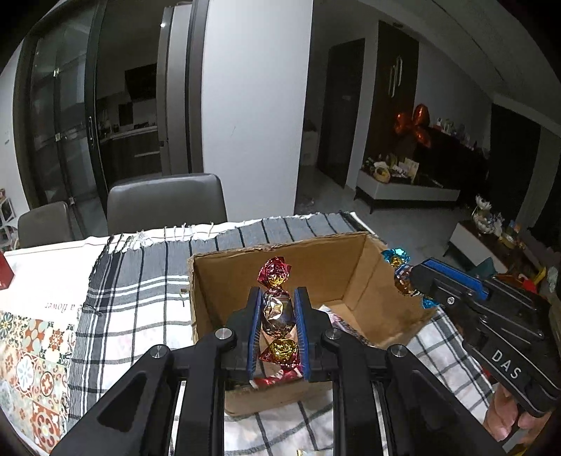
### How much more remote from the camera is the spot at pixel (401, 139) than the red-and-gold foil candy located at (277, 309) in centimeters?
199 cm.

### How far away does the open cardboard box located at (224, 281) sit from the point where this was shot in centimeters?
25 cm.

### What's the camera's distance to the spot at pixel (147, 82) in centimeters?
212 cm.

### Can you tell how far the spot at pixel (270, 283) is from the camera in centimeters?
12 cm.

